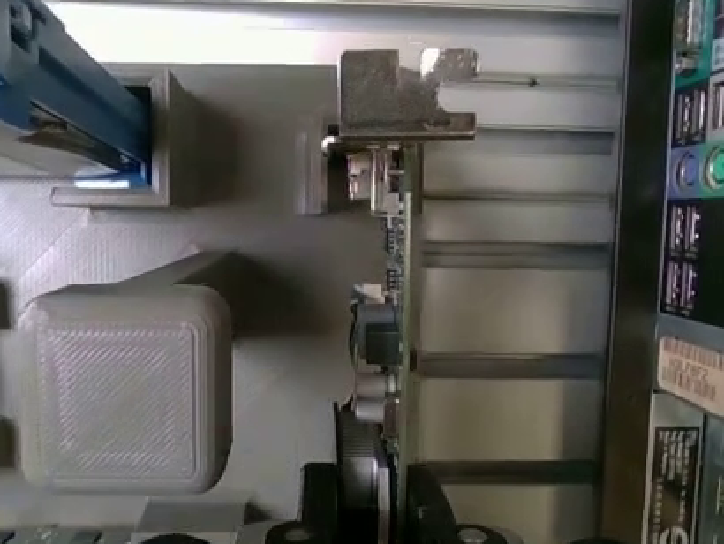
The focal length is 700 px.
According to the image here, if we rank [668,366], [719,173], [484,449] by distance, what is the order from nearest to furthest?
[719,173] → [668,366] → [484,449]

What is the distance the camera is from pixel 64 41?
122 mm

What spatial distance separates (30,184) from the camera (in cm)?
22.3

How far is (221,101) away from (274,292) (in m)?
0.066

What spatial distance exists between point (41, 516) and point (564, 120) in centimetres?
22.7

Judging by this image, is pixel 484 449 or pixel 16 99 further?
pixel 484 449

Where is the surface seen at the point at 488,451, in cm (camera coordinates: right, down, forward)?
(4.5, 6.5, 25.2)

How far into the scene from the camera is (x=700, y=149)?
0.215 m

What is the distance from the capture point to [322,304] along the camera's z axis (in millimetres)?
237

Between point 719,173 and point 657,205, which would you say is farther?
point 657,205

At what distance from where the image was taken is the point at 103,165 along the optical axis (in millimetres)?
181

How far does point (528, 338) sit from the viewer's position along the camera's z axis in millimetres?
251

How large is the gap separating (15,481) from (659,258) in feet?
0.754

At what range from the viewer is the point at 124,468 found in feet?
0.305

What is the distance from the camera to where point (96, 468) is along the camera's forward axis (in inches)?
3.64

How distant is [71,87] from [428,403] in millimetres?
166

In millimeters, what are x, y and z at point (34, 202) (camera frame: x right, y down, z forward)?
(-109, -23, 224)
